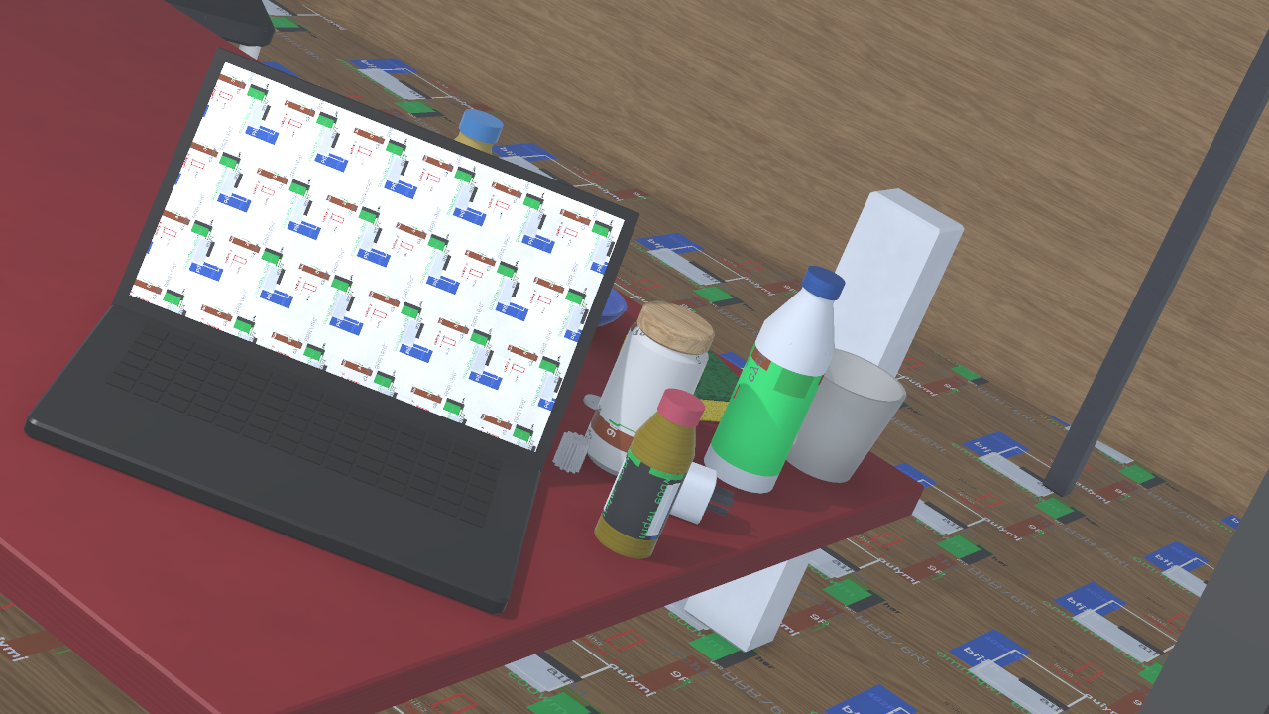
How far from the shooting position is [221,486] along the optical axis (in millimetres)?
1627

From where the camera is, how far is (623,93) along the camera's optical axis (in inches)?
198.84

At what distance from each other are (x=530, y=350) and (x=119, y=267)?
0.314 m

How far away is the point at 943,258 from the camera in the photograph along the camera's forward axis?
3.284 meters

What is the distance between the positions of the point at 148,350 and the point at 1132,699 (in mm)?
2351

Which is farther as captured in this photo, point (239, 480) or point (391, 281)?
point (391, 281)

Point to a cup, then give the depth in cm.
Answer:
(845, 417), 201.0 cm

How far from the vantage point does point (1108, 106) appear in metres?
4.647

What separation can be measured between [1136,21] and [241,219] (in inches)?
120.01

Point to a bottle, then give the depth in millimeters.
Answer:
(777, 386), 1932 millimeters

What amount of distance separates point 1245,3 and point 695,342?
9.525ft

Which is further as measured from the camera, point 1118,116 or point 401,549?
point 1118,116

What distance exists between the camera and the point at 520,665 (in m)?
3.197

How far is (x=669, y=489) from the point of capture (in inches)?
69.65

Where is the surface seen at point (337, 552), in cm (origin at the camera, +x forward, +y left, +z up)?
(162.7, 18.6, -12.3)

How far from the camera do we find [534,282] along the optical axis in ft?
6.049

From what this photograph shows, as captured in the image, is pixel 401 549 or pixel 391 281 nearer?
pixel 401 549

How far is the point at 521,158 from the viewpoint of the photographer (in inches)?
195.74

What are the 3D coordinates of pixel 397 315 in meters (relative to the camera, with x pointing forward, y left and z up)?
(1.829, 0.167, 0.029)
